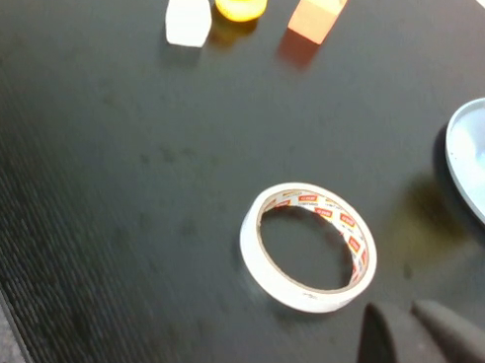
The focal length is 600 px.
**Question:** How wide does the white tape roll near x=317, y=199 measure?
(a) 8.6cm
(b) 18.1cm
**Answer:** a

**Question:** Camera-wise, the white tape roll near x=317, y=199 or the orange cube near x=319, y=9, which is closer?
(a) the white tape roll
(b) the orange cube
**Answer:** a

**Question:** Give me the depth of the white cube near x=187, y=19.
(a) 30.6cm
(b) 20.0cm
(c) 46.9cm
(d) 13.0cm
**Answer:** c

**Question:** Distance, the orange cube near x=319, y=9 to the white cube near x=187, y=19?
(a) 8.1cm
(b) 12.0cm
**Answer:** b

